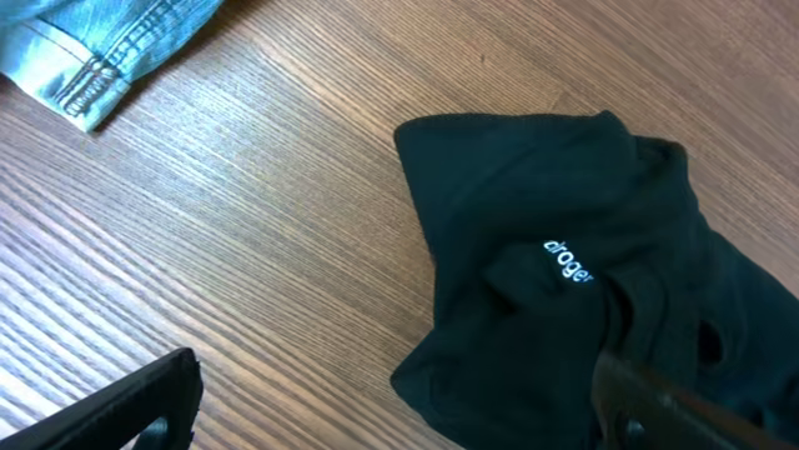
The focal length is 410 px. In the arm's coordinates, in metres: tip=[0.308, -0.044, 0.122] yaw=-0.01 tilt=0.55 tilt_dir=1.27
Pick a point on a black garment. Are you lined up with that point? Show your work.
Black garment: pixel (539, 188)
Going straight down, the gripper lands at: (356, 301)
Offset right in the picture: about 0.096 m
Offset up in the picture: about 0.064 m
Picture right, in the arm's axes = (cos(yaw), sin(yaw)) = (cos(-0.01), sin(-0.01)) = (1.000, -0.010)
Picture up, in the arm's axes = (-sin(yaw), cos(yaw)) = (0.010, 1.000)
Move = offset right * picture right + offset up * picture up = 0.096 * (1.000, -0.010) + 0.064 * (0.010, 1.000) = (0.097, 0.063) m
Goal = tip + move = (0.308, -0.044) + (0.097, 0.063) = (0.405, 0.019) m
Distance to move = sqrt(0.097^2 + 0.063^2) = 0.116 m
Lined up (within 0.02 m)? 0.116 >= 0.02, so no
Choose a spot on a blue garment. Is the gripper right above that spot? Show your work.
Blue garment: pixel (81, 45)
Going straight down, the gripper lands at: (356, 301)
Offset right in the picture: about -0.136 m
Offset up in the picture: about 0.127 m
Picture right, in the arm's axes = (cos(yaw), sin(yaw)) = (cos(-0.01), sin(-0.01)) = (1.000, -0.010)
Picture up, in the arm's axes = (-sin(yaw), cos(yaw)) = (0.010, 1.000)
Move = offset right * picture right + offset up * picture up = -0.136 * (1.000, -0.010) + 0.127 * (0.010, 1.000) = (-0.135, 0.128) m
Goal = tip + move = (0.308, -0.044) + (-0.135, 0.128) = (0.173, 0.084) m
Distance to move = sqrt((-0.135)^2 + 0.128^2) = 0.186 m
Lined up (within 0.02 m)? 0.186 >= 0.02, so no
